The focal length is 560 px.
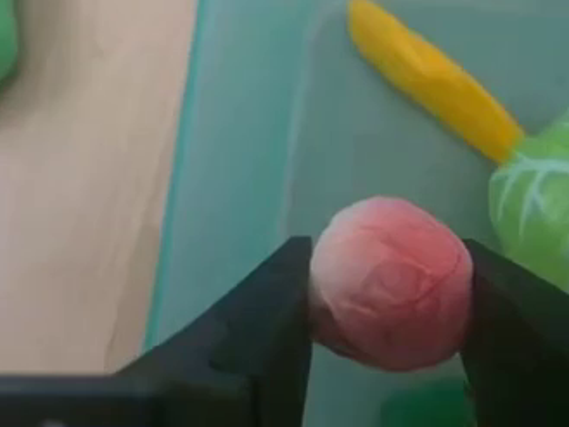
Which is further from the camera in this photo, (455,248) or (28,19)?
(28,19)

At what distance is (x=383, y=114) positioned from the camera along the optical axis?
161 millimetres

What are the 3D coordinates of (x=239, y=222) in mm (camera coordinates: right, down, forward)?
(-13, 2, 164)

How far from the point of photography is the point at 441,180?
0.156 m

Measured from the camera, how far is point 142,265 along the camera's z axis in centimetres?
16.7

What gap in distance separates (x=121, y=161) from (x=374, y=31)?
0.084 m

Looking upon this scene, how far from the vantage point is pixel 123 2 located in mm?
177

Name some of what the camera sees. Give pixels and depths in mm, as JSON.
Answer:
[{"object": "pink round fruit", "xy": [389, 284], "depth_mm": 90}]

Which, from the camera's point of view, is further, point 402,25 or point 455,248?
point 402,25

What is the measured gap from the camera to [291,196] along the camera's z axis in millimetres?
163

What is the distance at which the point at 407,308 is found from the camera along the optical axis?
9.1 cm

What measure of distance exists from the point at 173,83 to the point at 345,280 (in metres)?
0.105

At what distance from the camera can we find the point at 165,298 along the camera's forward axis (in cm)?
16.5

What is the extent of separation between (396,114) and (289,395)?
0.100 meters

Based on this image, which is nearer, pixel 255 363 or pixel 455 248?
pixel 255 363

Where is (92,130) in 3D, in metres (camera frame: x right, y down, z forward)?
(-0.058, -0.026, 0.175)

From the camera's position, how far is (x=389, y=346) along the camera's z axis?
93 mm

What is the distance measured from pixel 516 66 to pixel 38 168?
0.146 m
